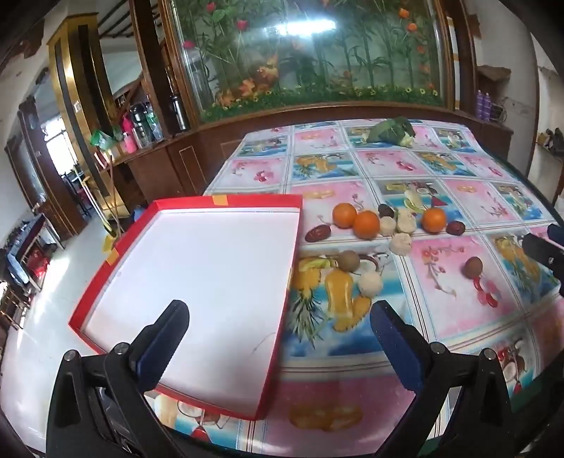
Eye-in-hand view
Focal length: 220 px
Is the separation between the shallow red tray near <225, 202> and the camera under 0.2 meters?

No.

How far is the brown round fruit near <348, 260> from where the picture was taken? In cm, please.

21.5 centimeters.

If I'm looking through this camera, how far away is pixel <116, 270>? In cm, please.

25.3 centimeters.

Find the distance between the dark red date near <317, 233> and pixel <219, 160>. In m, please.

1.392 meters.

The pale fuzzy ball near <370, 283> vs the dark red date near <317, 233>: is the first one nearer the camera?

Yes.

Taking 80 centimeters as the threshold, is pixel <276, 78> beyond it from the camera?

Yes.

